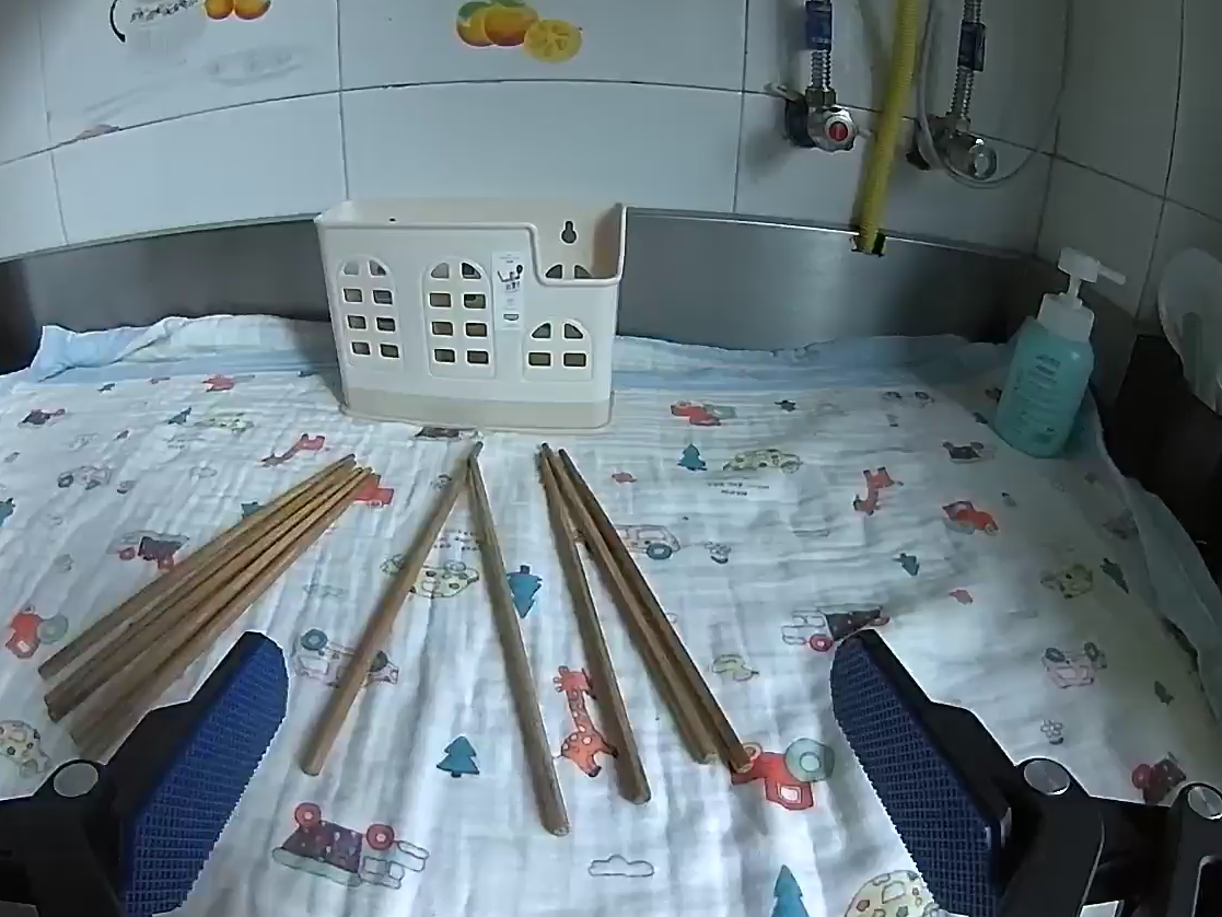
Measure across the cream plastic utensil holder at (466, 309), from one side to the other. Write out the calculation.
Real size: about 15.5 cm
Opposite edges: (468, 426), (471, 200)
Size in pixels = sqrt((471 - 468)^2 + (426 - 200)^2) = 226 px
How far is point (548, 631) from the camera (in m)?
0.303
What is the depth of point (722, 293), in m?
0.551
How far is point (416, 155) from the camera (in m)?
0.519
